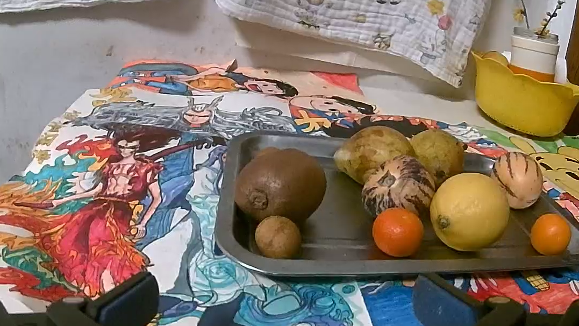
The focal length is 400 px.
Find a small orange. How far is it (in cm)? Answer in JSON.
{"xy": [396, 233], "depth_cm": 24.1}
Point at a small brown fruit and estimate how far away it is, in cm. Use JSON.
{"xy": [278, 237], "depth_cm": 22.8}
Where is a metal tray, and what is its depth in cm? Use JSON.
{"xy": [572, 256], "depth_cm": 24.4}
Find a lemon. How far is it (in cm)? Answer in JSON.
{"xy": [469, 210], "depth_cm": 23.8}
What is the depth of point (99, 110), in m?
0.386
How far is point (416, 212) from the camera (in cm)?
26.4
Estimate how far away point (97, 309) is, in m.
0.095
